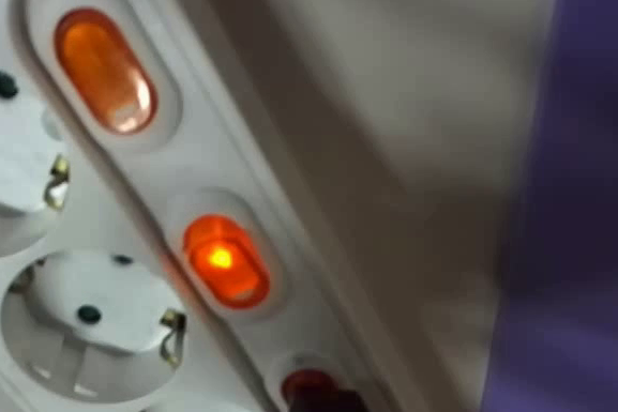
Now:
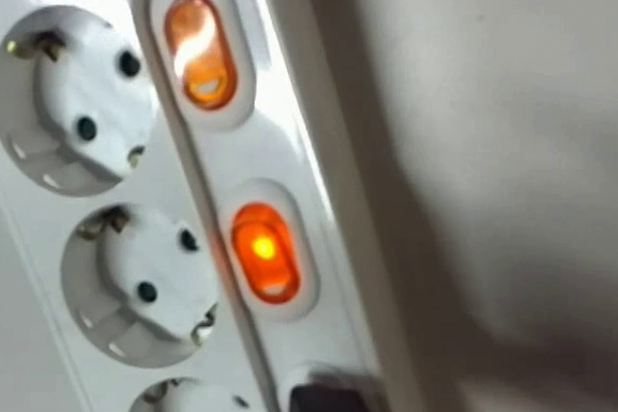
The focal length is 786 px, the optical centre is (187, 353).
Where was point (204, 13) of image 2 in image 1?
moved
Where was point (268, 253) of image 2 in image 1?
moved
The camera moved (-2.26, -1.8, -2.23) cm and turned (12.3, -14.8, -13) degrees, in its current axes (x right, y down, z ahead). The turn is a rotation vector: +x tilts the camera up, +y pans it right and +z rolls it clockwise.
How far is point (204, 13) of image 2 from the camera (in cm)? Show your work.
In image 1: it moved, so can't triangulate
Estimated depth: about 14.8 cm
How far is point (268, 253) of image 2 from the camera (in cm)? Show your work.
In image 1: it moved, so can't triangulate
Estimated depth: about 16.4 cm
